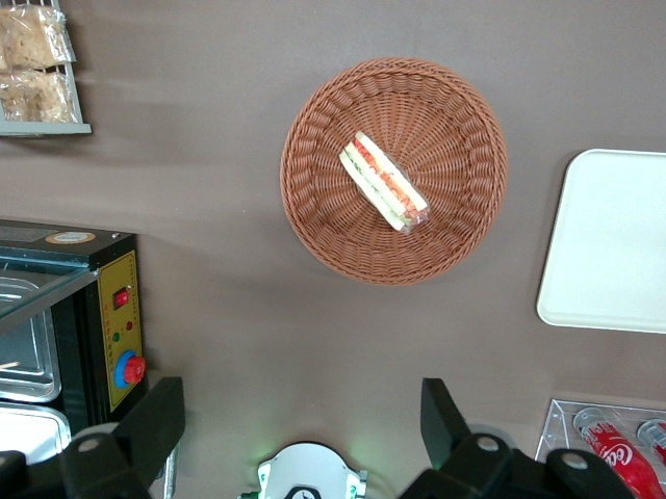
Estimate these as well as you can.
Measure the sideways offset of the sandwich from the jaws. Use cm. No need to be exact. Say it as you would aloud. Right by seven centimetres
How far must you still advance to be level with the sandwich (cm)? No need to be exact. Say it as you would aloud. Thirty-five centimetres
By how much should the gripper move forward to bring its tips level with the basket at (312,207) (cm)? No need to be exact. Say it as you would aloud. Forty-three centimetres
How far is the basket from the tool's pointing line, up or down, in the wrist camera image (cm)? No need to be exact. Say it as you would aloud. Up by five centimetres
